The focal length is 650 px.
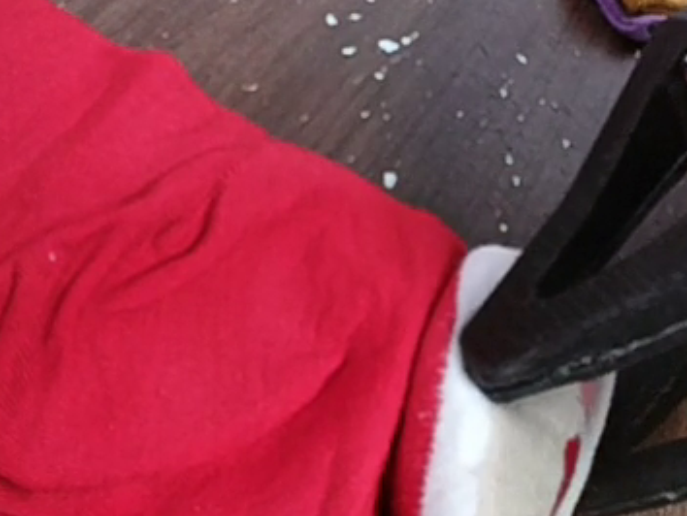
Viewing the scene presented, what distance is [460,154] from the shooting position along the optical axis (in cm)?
14.8

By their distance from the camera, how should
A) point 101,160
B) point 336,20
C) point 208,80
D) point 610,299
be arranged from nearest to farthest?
point 610,299
point 101,160
point 208,80
point 336,20

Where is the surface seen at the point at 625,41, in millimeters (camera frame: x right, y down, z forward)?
(98, -77, 206)

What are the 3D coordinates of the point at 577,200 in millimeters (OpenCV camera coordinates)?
(39, -9, 103)

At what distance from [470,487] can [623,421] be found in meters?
0.047

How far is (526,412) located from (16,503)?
0.243 feet

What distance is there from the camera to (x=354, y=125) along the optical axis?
140 mm

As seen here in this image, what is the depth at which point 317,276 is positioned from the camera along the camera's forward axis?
0.107 meters

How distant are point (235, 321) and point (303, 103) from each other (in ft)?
0.188

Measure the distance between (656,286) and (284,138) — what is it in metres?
0.080

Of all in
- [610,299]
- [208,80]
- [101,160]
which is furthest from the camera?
[208,80]

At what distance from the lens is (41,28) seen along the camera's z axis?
0.111 m

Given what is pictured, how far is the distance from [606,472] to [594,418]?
0.035ft

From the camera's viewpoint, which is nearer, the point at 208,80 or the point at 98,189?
the point at 98,189

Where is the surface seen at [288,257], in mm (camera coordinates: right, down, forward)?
(-9, 0, 108)

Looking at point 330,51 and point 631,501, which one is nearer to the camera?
point 631,501

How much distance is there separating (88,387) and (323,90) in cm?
8.3

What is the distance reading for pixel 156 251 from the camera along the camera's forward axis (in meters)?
0.101

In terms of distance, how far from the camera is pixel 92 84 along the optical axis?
11.0 centimetres

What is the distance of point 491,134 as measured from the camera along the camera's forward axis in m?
0.155

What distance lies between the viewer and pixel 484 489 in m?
0.081

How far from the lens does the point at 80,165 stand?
0.333 ft

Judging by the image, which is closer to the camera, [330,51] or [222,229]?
[222,229]
